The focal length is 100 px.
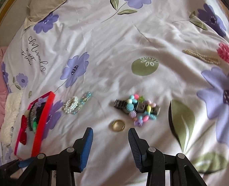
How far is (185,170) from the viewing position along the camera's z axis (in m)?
0.05

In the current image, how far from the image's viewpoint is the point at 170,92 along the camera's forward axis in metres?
0.17

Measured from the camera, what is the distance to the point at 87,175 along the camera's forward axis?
0.12m

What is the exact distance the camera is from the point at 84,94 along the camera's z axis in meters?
0.28

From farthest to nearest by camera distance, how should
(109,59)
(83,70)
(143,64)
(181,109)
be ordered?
(83,70), (109,59), (143,64), (181,109)

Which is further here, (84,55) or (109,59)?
(84,55)

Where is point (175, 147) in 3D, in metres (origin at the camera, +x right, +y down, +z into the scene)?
(0.076, 0.064, 0.095)

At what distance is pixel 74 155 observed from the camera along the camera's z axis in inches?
2.64

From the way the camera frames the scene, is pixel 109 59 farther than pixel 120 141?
Yes

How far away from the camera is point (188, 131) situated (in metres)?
0.10

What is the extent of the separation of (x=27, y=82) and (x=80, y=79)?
0.57 m

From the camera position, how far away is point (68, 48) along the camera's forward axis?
44.7 centimetres

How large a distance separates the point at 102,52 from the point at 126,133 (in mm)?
308

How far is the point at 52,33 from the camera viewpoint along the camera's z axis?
0.40 m

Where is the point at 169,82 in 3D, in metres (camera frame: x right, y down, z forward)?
(0.109, -0.022, 0.183)

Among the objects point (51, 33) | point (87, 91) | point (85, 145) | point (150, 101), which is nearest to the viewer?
point (85, 145)

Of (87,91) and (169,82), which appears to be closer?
(169,82)

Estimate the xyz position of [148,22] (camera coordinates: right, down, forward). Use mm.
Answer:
(149, -310, 353)

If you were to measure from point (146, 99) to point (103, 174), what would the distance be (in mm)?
148

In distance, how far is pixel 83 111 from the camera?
236mm

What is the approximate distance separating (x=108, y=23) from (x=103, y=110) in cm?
41.6

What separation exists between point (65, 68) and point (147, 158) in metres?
0.47

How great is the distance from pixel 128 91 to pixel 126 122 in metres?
0.07
